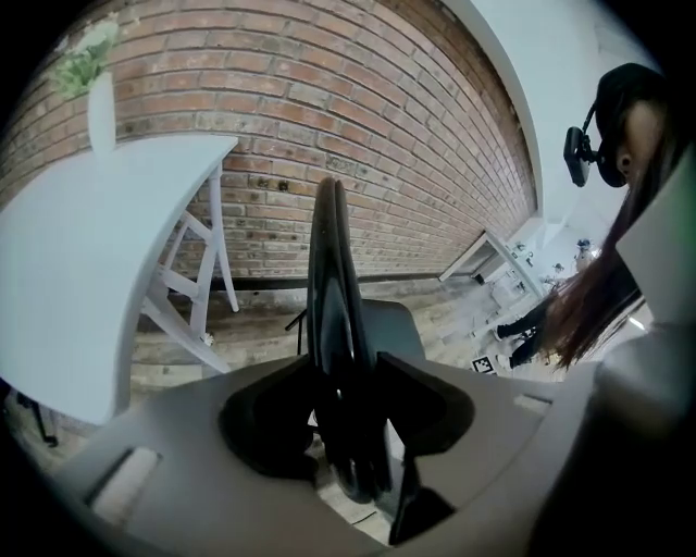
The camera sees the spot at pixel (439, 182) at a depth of 0.71 metres.
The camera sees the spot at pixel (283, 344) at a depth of 0.75 metres.
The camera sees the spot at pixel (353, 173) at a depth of 0.56 metres.
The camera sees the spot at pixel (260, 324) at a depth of 0.76 metres.
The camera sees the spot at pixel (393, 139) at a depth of 0.49 metres.
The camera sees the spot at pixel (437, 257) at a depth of 1.37 metres.
